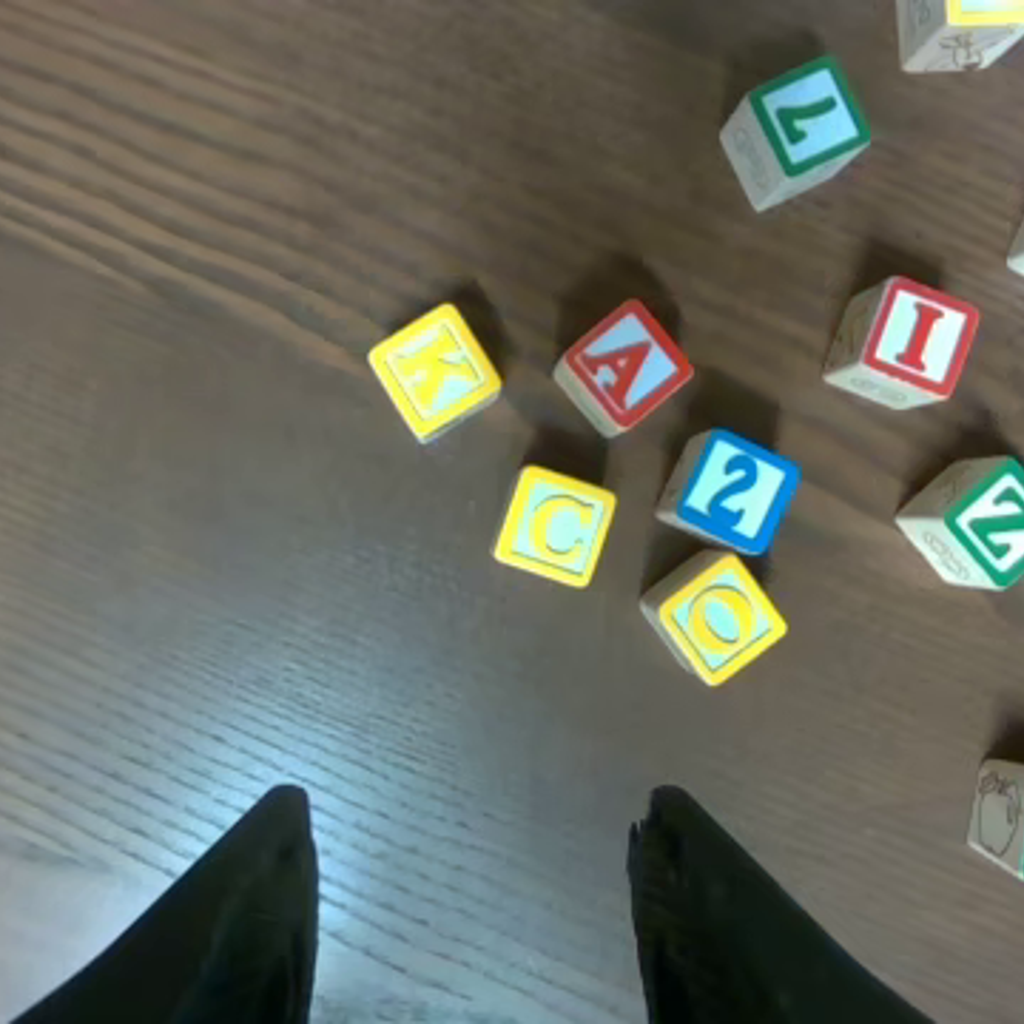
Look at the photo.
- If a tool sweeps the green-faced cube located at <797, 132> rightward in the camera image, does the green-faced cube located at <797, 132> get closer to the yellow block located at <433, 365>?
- no
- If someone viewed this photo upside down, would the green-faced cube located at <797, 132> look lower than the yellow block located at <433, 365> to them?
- yes
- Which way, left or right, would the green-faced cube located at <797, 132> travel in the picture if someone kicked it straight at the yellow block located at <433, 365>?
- left
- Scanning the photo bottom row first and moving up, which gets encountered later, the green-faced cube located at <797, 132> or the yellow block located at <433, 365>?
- the green-faced cube
